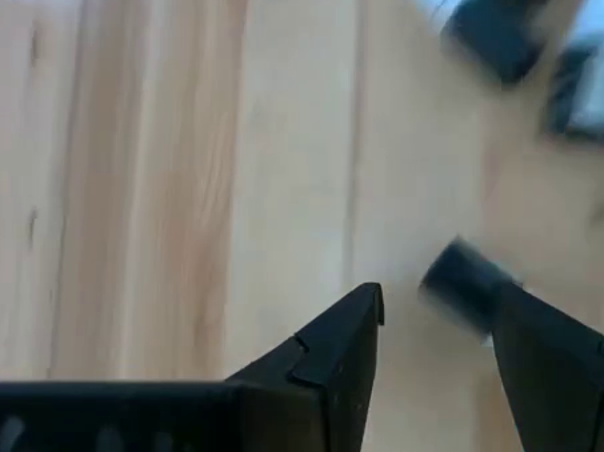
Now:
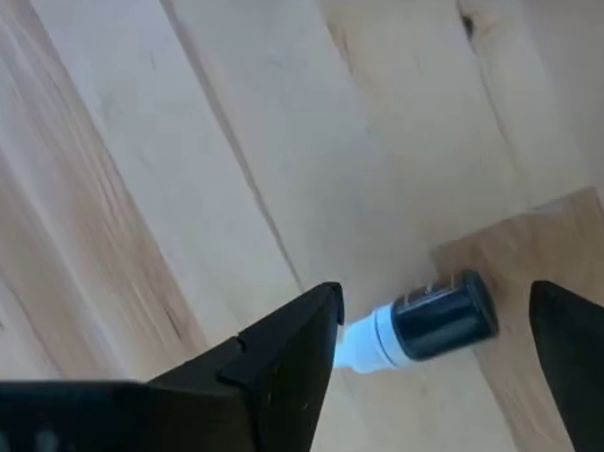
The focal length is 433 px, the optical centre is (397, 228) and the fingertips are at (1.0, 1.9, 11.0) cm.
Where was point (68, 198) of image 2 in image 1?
[172, 168]
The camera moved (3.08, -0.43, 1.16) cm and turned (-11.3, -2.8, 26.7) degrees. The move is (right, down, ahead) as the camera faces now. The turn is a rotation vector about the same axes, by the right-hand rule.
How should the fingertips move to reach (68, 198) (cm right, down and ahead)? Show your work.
In image 1: (172, 168)
Lens distortion: small
Without the rotation = (172, 168) rotated by (11.3, 2.8, -26.7) degrees = (171, 188)
Shift in x = 171 − 68 = 103 px
Pixels from centre = 171 − 397 = -226 px
Depth = (focal length × move right − pixels from centre × move ahead) / shift = (433 × 3.08 − (-226) × 1.16) / 103 = (1333.64 − (-262.16)) / 103 = 1595.8 / 103 = 15.5 cm
Right of the camera ≈ -12.0 cm
Down from the camera ≈ -1.1 cm
From the fingertips = (right, down, depth) − fingertips = (-12.0, -1.1, 15.5) − (1.0, 1.9, 11.0) = (-13.0, -3.0, 4.5) cm
Is that point where the fingertips would close? no
